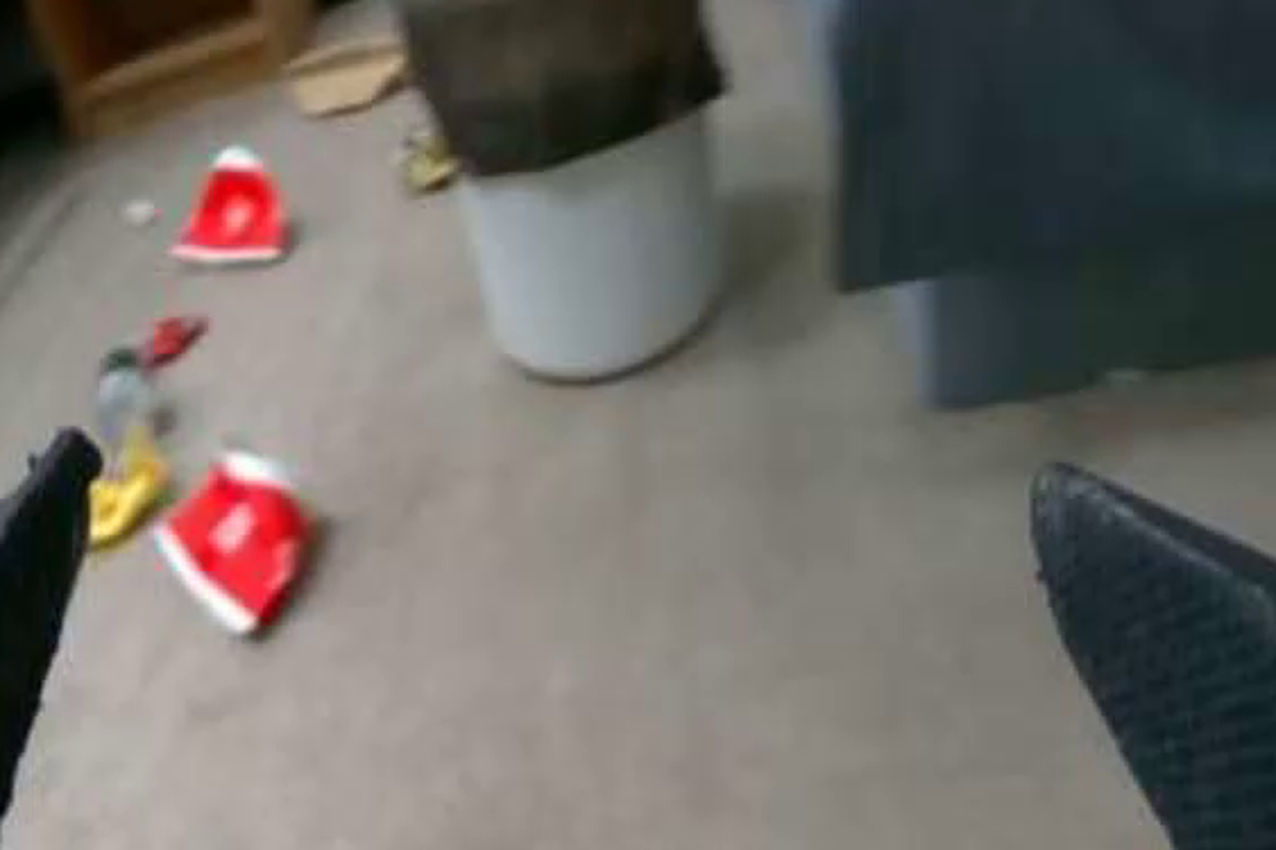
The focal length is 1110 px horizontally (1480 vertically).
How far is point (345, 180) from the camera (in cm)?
139.5
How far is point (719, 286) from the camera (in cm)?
93.3
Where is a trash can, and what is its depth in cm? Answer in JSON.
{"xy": [545, 3], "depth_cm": 75.8}
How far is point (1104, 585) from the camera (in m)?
0.105
